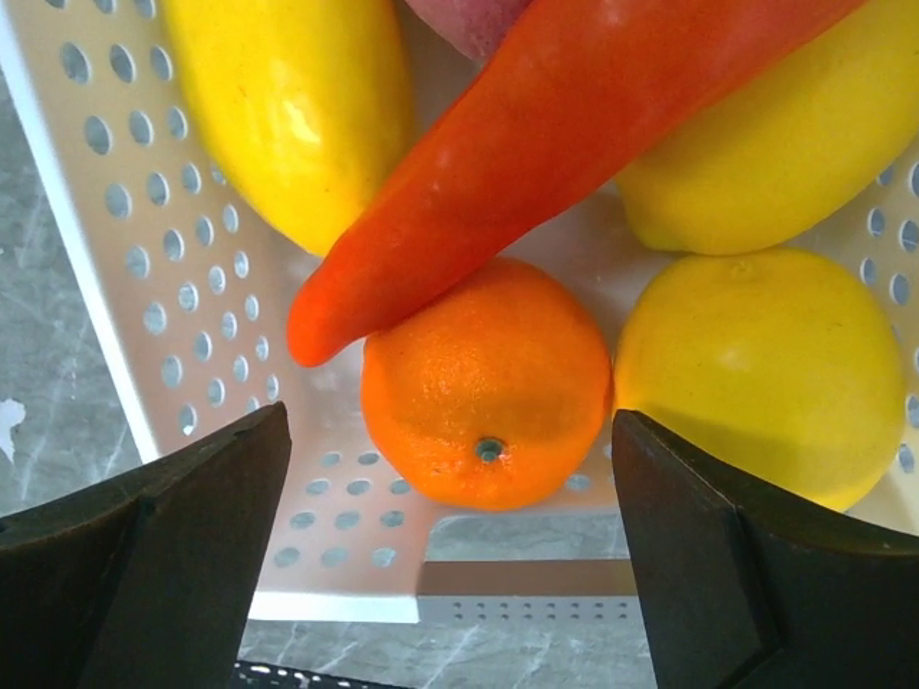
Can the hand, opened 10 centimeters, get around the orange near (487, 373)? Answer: Yes.
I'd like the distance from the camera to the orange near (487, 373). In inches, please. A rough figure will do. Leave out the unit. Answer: 6
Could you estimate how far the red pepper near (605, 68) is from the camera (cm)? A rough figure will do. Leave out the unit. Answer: 11
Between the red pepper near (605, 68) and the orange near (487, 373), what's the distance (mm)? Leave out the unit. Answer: 74
